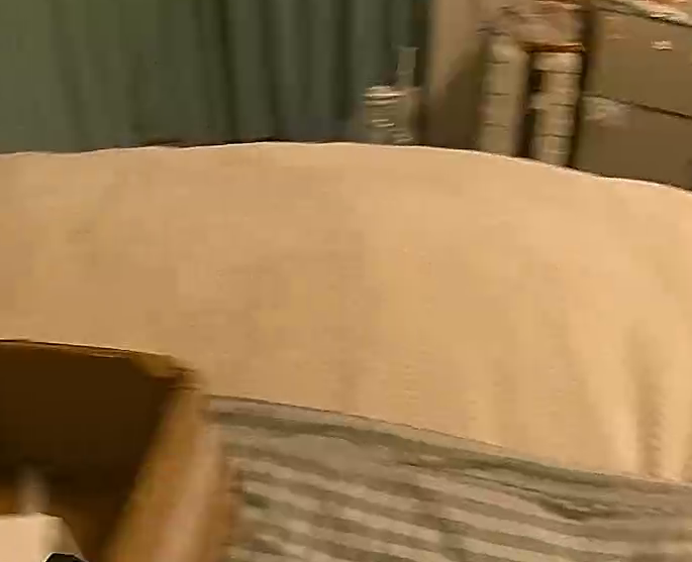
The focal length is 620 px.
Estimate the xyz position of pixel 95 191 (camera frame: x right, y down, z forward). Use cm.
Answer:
(-28.3, -11.1, 67.0)

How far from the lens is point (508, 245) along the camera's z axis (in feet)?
1.855

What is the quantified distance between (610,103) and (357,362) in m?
1.645

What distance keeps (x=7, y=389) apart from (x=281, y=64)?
221.9 cm

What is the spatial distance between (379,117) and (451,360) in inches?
60.04

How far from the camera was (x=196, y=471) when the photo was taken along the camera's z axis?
12.15 inches

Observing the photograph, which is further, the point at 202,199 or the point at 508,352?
the point at 202,199

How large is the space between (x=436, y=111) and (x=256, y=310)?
1.965 meters

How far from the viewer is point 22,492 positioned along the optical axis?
40.2 cm

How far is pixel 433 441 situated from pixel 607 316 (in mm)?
210

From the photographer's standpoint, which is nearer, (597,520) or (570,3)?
(597,520)

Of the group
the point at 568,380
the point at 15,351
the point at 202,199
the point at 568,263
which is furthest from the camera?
the point at 202,199

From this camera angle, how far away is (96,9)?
1.648 metres

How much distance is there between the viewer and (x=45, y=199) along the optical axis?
66.7 centimetres

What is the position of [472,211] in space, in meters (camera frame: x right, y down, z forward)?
(0.121, -0.069, 0.594)

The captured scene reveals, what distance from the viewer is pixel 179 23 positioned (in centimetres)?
223.7

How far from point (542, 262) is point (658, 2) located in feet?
5.616

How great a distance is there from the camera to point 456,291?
52.7cm

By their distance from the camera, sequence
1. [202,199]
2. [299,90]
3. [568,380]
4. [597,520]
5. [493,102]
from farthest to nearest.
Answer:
[299,90]
[493,102]
[202,199]
[568,380]
[597,520]

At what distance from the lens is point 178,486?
287 mm

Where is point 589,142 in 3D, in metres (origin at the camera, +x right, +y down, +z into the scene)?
(0.761, -0.460, 1.841)

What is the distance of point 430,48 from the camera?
2.191m

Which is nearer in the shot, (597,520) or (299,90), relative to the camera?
(597,520)
